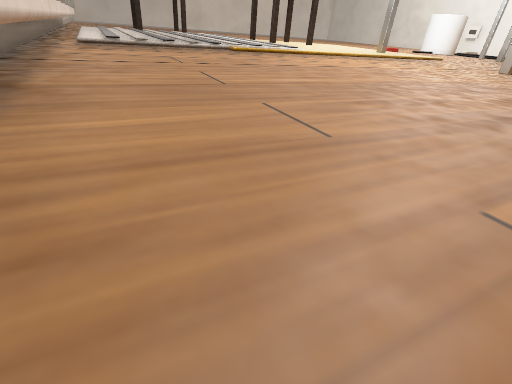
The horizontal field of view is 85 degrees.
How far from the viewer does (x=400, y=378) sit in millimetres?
95

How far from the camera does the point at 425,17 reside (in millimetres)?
4873

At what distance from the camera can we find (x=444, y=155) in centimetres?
29.1

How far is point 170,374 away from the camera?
0.09 meters

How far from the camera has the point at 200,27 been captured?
18.360ft

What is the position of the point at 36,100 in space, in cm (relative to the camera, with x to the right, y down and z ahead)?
(-27.7, -11.5, 35.6)

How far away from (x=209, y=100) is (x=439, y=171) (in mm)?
315

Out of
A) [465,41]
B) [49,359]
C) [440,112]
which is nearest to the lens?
[49,359]

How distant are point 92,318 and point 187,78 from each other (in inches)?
21.93

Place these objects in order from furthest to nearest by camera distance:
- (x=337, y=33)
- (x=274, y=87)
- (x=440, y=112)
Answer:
(x=337, y=33) → (x=274, y=87) → (x=440, y=112)

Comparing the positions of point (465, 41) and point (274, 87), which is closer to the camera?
point (274, 87)

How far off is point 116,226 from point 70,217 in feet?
0.09

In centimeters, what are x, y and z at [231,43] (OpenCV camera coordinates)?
(-11.4, -69.0, 131.0)

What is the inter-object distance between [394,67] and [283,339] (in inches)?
54.19

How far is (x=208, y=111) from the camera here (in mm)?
371

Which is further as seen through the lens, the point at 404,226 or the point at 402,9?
the point at 402,9

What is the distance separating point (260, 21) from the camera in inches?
238.80

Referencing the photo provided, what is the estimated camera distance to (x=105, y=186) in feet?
0.62

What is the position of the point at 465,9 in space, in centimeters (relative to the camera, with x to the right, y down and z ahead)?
(322.7, -281.1, 434.1)

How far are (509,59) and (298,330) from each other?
1.79m

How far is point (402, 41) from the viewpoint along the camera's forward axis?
17.408ft

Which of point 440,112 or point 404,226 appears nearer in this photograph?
point 404,226

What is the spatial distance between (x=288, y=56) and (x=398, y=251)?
52.07 inches
